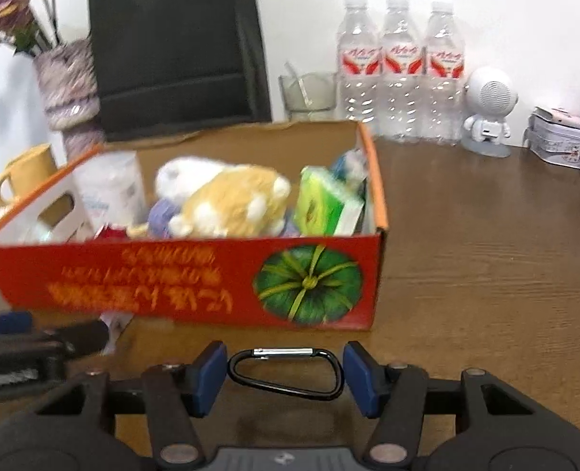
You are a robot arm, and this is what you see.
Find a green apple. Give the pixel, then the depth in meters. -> not in frame
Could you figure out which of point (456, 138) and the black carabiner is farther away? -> point (456, 138)
